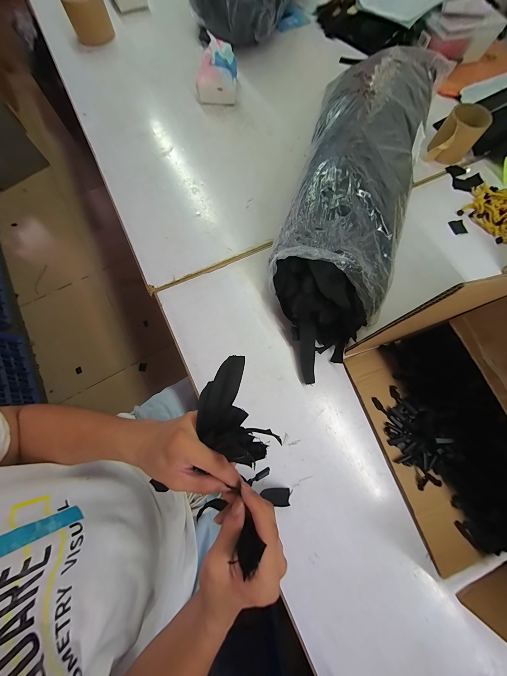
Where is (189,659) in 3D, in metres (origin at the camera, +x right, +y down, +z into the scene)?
(-0.061, 0.305, 0.220)

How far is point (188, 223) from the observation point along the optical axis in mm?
497

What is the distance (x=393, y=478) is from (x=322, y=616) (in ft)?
0.69

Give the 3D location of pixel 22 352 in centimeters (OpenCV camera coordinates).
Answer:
(-116.8, 7.2, 117.7)

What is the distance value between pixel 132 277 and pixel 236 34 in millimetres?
1032

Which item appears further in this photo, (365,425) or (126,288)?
(126,288)

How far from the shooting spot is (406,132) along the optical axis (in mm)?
421

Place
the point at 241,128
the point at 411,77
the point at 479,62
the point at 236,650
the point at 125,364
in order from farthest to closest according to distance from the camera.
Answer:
the point at 125,364 > the point at 236,650 > the point at 479,62 > the point at 241,128 > the point at 411,77

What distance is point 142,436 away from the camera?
257mm

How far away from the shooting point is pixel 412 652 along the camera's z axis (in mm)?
309

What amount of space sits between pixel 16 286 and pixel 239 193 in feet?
5.02

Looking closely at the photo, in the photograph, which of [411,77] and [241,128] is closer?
[411,77]

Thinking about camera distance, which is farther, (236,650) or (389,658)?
(236,650)

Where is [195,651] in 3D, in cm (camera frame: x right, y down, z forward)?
(-5.5, 29.7, 22.0)

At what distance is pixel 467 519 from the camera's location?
344mm

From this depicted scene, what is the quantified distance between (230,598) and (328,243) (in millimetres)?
389

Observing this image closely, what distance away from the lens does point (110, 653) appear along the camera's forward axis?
9.96 inches

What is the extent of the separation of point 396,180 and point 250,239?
0.27m

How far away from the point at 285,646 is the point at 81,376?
130.1 cm

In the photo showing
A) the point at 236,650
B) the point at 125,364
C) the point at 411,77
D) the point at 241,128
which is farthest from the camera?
the point at 125,364

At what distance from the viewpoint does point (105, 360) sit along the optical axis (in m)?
1.22

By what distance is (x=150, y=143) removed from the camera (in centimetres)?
56.3

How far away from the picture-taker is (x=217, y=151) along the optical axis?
0.58 meters
